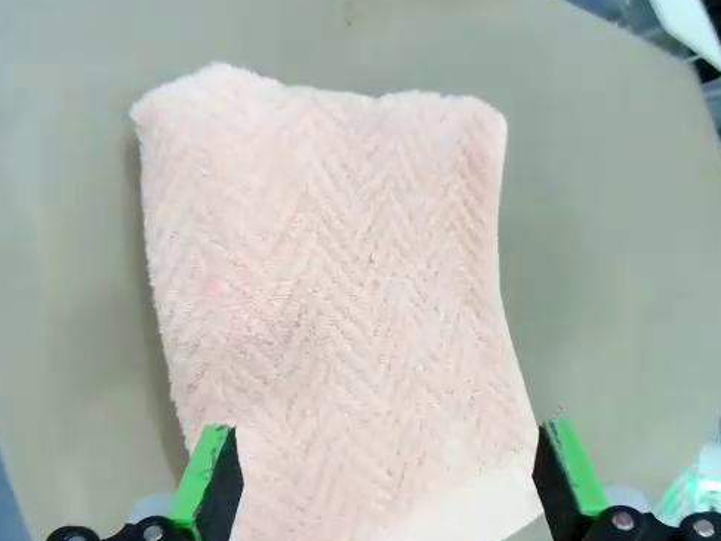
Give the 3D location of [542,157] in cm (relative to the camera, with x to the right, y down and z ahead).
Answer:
(16.3, -10.3, 45.8)

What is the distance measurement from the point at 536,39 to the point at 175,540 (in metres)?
0.554

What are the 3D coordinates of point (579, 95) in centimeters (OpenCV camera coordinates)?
(23.8, -19.4, 53.5)

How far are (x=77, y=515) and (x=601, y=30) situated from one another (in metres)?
0.765

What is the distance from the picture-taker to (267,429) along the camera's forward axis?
243 millimetres

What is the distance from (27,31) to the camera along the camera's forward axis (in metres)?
0.221

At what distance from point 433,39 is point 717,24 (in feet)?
9.607

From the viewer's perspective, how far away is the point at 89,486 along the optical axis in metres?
0.208

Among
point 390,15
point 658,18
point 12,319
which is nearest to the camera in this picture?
point 12,319

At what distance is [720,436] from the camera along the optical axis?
90.8 cm

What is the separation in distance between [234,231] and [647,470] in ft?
1.584

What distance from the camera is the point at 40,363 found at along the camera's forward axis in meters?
0.207

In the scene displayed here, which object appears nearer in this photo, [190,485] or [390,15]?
[190,485]

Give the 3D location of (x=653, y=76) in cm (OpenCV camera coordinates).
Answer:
(45.6, -31.0, 71.8)

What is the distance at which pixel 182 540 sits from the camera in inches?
3.60

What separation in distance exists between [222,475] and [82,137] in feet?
0.626

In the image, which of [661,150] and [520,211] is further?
[661,150]

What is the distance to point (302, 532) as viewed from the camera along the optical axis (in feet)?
0.784

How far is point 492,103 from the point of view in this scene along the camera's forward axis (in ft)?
1.406

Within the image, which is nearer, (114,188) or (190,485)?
(190,485)

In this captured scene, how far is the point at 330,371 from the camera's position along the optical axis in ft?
0.867

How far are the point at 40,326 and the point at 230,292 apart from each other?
90 mm

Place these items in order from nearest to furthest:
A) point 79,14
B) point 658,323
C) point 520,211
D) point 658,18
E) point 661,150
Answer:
1. point 79,14
2. point 520,211
3. point 658,323
4. point 661,150
5. point 658,18
